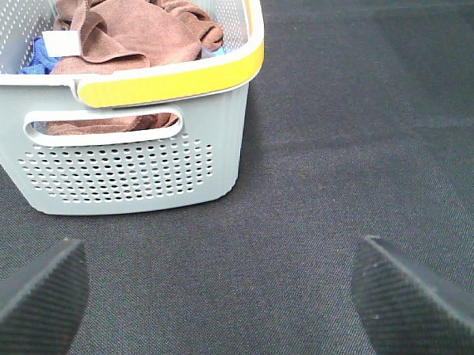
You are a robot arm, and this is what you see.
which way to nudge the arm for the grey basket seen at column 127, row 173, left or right From what I can see, left.
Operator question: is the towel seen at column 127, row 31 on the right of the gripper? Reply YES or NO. NO
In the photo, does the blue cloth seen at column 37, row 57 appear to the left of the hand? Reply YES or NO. YES
